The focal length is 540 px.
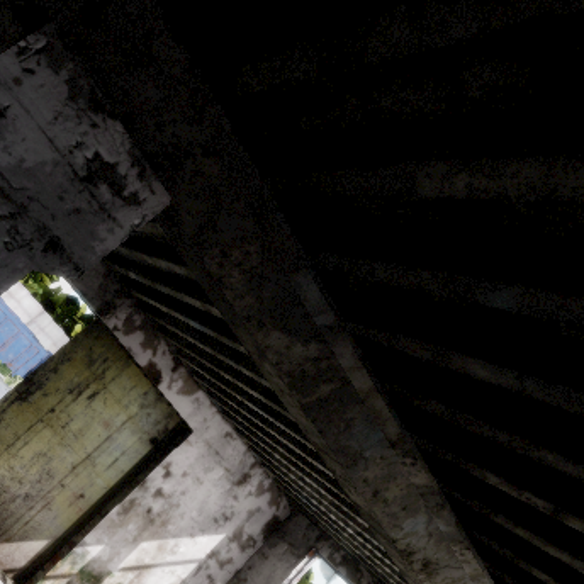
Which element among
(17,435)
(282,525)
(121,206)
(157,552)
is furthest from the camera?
(282,525)

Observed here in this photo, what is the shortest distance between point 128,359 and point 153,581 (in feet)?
14.1

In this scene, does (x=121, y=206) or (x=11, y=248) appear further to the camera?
(x=121, y=206)

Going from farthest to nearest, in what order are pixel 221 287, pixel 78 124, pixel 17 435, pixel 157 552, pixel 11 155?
pixel 157 552 → pixel 17 435 → pixel 221 287 → pixel 78 124 → pixel 11 155

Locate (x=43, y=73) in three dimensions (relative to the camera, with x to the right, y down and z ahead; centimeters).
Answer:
(-93, -82, 190)

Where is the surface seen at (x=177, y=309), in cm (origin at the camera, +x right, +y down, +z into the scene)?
(-151, 22, 686)

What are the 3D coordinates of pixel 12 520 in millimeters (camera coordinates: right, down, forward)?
(-4643, 3789, 8429)

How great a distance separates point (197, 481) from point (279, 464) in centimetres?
193

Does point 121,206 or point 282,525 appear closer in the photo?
point 121,206

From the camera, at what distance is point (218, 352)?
6663mm

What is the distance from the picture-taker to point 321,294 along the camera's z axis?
9.21 feet

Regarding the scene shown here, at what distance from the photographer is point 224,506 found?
34.8 ft

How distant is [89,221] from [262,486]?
9901 mm

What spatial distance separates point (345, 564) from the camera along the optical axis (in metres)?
10.3

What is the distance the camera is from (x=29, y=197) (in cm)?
194

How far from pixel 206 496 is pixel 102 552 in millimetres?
2106

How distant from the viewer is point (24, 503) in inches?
335

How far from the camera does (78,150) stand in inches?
79.6

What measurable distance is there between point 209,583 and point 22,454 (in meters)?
4.75

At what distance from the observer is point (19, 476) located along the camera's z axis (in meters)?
8.37

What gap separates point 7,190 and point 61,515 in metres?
8.72

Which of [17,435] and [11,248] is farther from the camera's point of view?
[17,435]

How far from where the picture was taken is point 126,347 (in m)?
8.80
